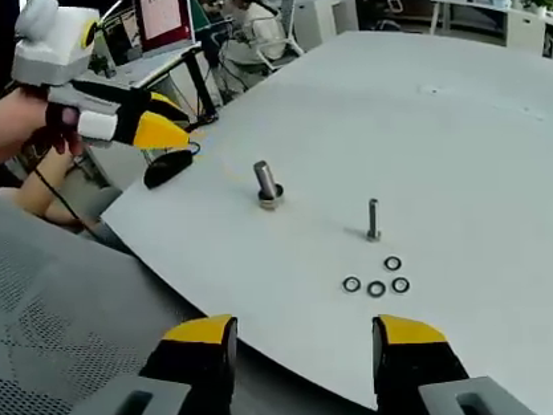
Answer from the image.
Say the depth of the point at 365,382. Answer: Estimated at 20.3 centimetres.
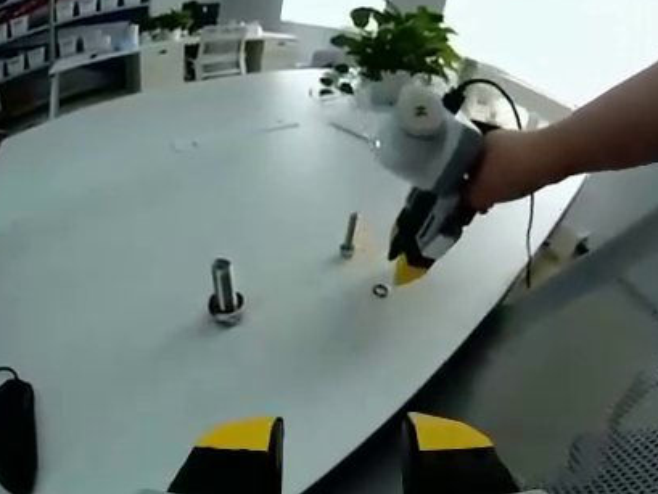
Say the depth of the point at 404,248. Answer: Estimated at 34.3 centimetres.
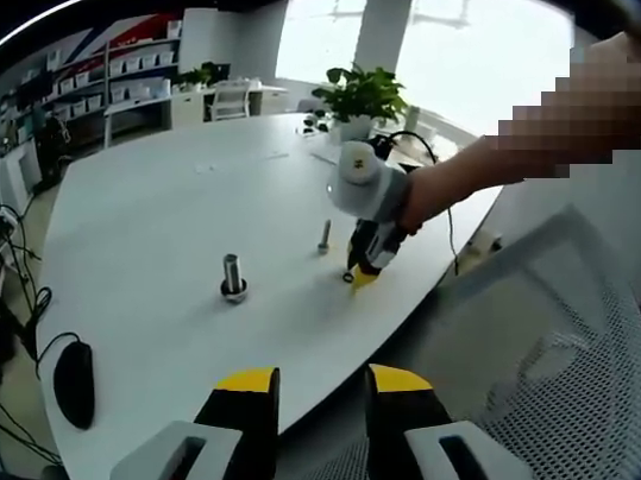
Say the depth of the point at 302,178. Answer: Estimated at 64.7 centimetres.
